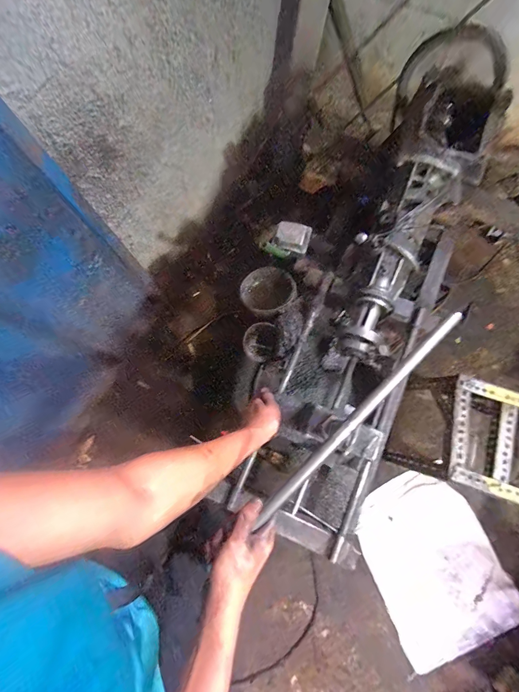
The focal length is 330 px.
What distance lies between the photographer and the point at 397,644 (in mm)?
1115

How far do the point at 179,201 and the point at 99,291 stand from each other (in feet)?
1.590

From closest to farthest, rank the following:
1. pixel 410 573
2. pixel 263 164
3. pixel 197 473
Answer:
pixel 197 473 → pixel 410 573 → pixel 263 164

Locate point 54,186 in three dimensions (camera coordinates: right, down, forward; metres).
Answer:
(-0.480, -0.373, 0.762)

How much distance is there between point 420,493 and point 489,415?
566mm

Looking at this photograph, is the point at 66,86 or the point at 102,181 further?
the point at 102,181

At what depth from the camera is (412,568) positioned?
1189mm

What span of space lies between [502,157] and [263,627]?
2.180 metres

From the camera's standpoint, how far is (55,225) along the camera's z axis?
0.806m

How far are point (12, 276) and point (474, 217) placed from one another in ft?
5.668

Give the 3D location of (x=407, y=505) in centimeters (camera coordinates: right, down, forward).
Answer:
(55.3, 59.4, 121.7)

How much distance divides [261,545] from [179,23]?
1.185 meters

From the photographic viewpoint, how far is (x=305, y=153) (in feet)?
5.049

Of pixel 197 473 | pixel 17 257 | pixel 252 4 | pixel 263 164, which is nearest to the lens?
pixel 197 473

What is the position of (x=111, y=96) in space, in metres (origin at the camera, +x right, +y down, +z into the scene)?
(-0.358, -0.605, 0.789)

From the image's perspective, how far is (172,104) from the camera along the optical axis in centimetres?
97.3

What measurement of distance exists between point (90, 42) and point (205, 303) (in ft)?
3.432

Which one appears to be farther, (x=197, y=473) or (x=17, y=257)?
(x=17, y=257)

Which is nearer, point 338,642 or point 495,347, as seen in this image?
point 338,642

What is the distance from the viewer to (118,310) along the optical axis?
44.57 inches

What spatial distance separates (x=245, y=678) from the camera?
1.137m

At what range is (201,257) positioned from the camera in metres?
1.587

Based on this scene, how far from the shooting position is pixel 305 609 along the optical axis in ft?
3.840
